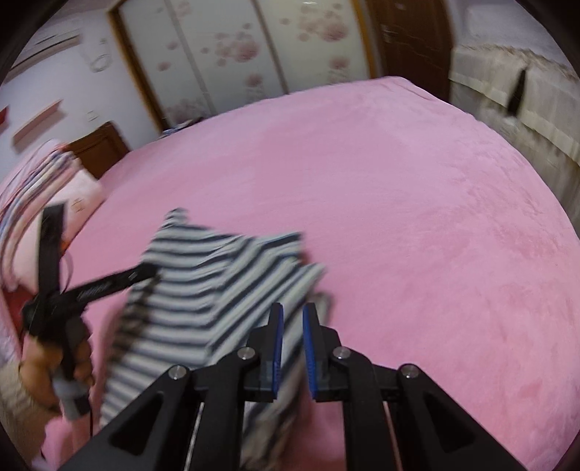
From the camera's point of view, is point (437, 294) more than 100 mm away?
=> yes
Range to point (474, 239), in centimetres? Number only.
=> 20.3
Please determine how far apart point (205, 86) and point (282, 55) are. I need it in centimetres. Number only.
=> 81.8
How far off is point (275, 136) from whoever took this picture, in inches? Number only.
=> 24.4
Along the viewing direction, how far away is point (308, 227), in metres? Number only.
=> 0.296
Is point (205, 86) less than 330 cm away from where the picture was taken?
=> yes
